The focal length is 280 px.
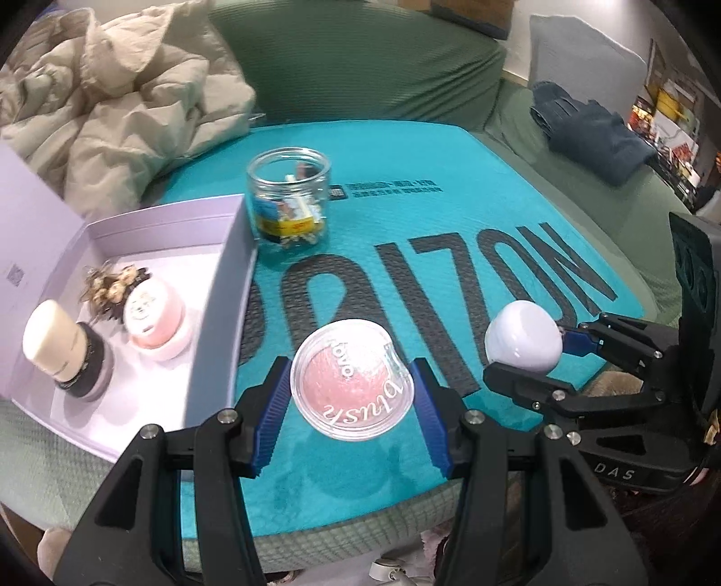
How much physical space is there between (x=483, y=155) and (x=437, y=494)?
56.3 cm

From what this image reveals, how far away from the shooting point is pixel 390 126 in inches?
20.53

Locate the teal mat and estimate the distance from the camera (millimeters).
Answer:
(406,171), 394 millimeters

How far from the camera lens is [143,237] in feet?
0.757

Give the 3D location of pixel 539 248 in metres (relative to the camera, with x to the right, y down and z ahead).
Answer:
(0.255, -0.055, 0.313)

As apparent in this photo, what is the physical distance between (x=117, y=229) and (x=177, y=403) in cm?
20.6

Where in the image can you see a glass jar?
(289, 199)

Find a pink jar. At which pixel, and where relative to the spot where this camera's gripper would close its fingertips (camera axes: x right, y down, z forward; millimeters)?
(156,322), offset (-133, -12, 22)

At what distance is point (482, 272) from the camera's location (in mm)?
272

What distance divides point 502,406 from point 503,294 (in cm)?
12.1

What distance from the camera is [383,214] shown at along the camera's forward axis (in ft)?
1.035

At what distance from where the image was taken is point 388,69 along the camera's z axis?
49.3 cm

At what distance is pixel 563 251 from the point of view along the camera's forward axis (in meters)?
0.314

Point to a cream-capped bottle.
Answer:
[57, 343]

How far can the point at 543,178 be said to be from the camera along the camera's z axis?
0.526 metres

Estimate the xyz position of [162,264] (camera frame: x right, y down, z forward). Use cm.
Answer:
(-19.4, -2.5, 23.6)

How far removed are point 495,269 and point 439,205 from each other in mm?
118

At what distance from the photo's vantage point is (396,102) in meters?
0.568

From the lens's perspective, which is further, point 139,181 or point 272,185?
point 139,181

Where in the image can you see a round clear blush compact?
(354, 383)

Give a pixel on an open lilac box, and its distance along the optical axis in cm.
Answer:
[216, 316], 16.0 cm

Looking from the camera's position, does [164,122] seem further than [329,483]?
Yes
